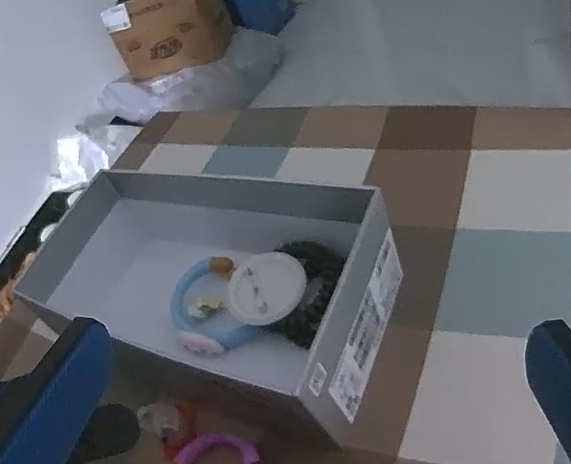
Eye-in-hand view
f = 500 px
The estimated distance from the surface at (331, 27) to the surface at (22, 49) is 0.840 m.
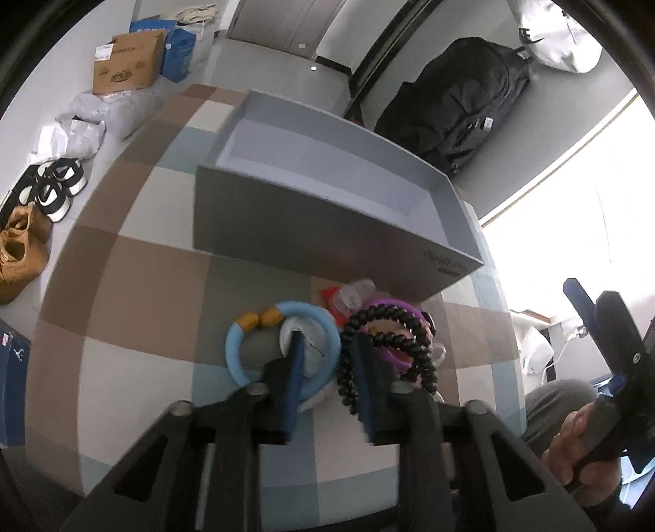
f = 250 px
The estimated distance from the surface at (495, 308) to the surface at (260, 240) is 0.265 m.
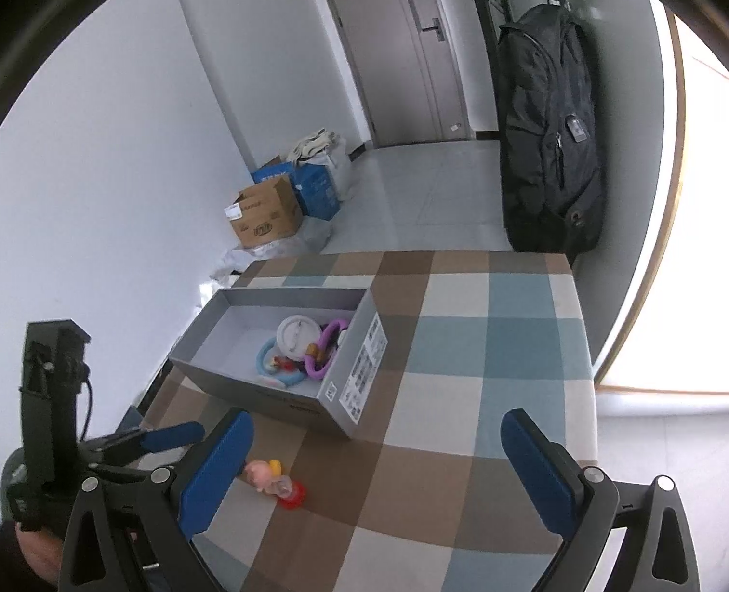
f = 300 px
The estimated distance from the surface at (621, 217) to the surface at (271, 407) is 0.450 m.
